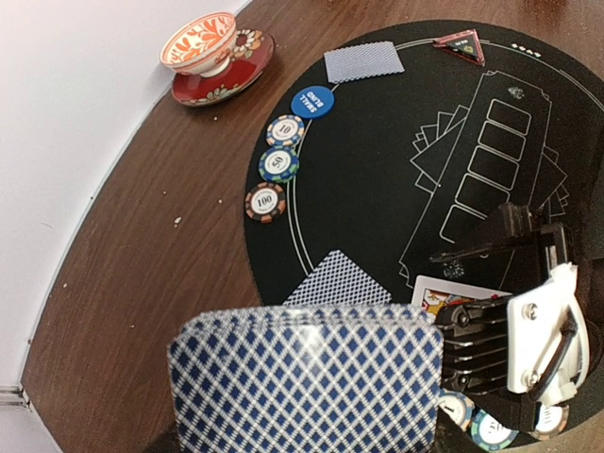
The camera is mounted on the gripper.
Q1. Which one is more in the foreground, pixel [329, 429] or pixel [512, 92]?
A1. Pixel [329, 429]

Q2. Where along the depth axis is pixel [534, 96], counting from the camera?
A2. 10.7 in

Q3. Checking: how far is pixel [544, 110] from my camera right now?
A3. 10.3 in

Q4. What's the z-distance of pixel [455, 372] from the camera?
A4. 4.0 in

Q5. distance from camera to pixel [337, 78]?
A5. 13.2 in

